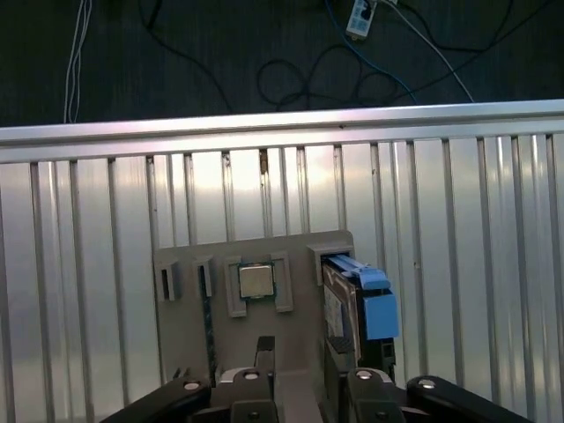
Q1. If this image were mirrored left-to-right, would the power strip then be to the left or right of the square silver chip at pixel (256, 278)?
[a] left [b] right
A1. [a] left

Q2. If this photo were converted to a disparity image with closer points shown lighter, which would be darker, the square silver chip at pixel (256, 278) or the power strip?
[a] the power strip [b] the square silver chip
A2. [a] the power strip

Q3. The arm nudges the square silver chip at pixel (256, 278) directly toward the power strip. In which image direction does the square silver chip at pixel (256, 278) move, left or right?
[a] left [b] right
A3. [b] right

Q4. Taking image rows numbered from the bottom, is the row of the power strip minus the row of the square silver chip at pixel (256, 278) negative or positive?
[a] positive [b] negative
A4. [a] positive

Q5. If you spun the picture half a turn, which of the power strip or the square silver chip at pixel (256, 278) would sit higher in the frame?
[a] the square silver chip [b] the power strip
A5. [a] the square silver chip

